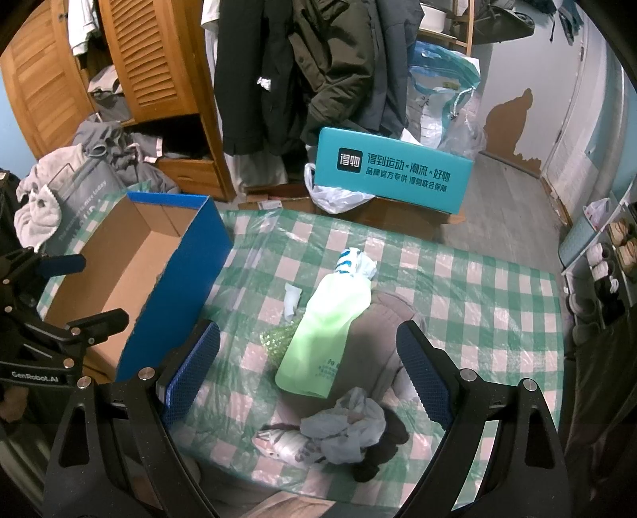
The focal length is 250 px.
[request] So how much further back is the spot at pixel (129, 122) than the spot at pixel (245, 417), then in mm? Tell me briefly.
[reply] Roughly 499 mm.
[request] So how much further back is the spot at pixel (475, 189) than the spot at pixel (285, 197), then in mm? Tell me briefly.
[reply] Roughly 158 mm.
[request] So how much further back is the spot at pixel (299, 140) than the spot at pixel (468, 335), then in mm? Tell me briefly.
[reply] Roughly 292 mm.
